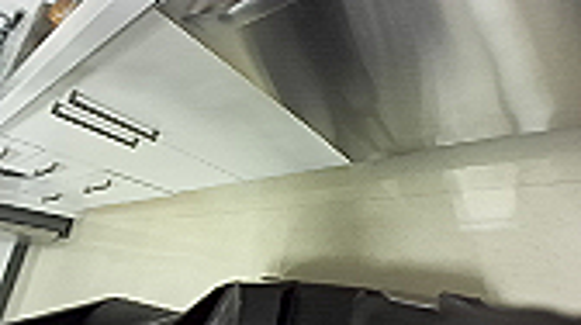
Prompt: Need to know how much deeper the spot at (378,281) is than the spot at (91,36).
Response: around 406 mm

Prompt: What depth does the camera see the spot at (468,271) at?
Response: around 821 mm

Prompt: Where along the depth axis is the spot at (247,261), counting from the camera?
Response: around 1255 mm

Prompt: Which is the closer of the two, the spot at (319,299) or the spot at (126,136)?
Response: the spot at (319,299)

Prompt: More than 400 mm between the camera and the spot at (475,274)? Write 1 for yes and 0 for no.
Response: 1

